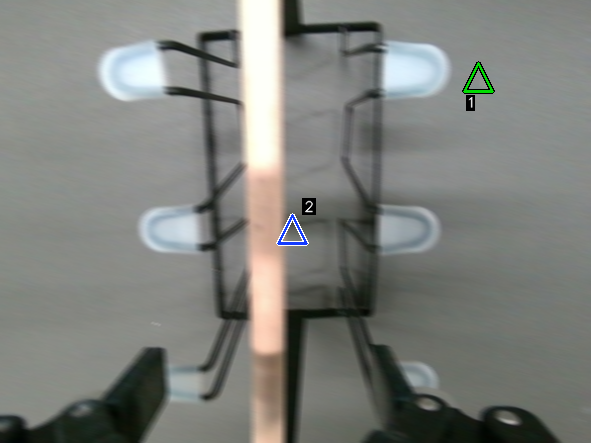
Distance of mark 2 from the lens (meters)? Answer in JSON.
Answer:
{"estimate_m": 0.316}
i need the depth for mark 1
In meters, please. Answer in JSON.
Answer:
{"estimate_m": 0.285}
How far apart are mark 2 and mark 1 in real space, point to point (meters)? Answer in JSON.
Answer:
{"estimate_m": 0.181}
